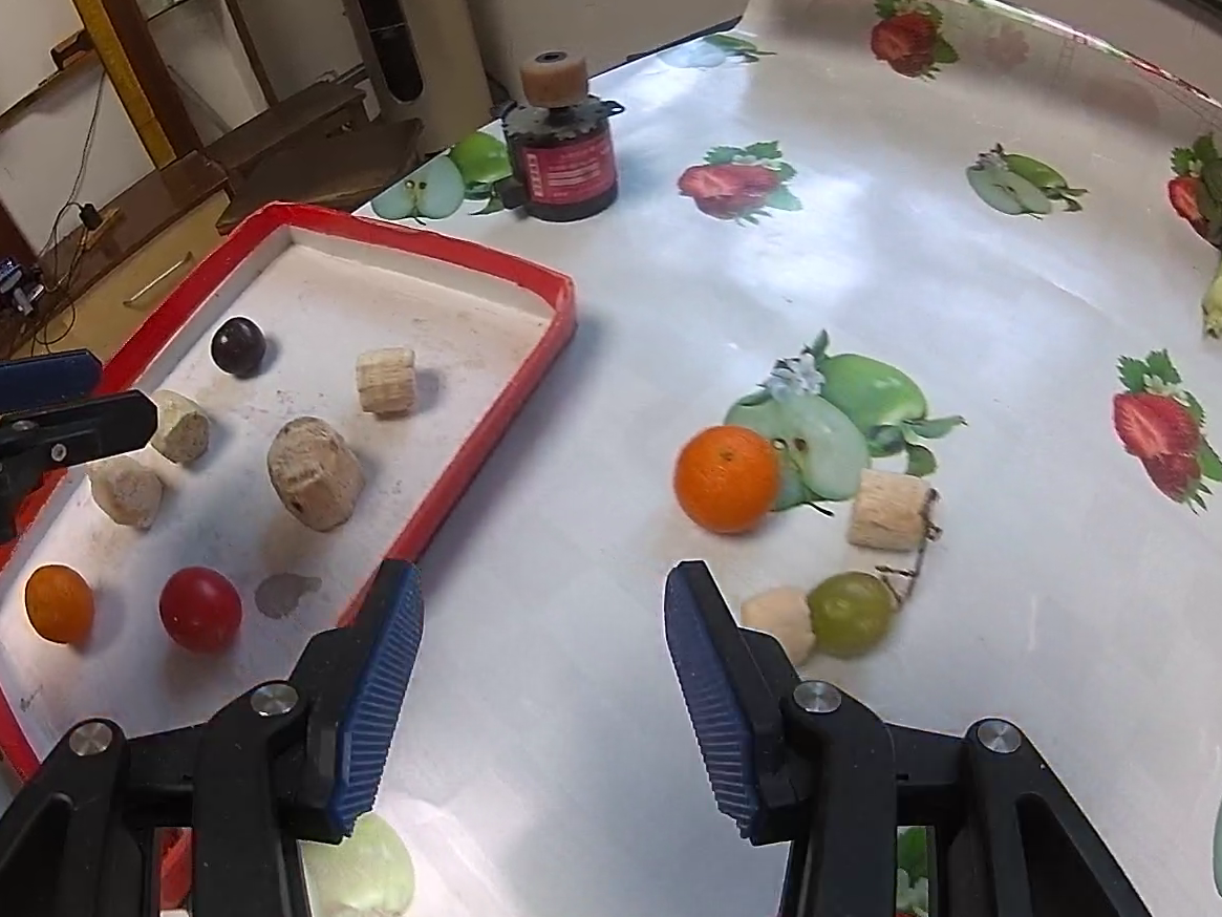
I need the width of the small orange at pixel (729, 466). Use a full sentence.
To fit around the small orange at pixel (729, 466), the fingers should spread 35 millimetres.
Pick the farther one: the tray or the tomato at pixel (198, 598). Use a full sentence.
Between the tray and the tomato at pixel (198, 598), the object deeper in the scene is the tray.
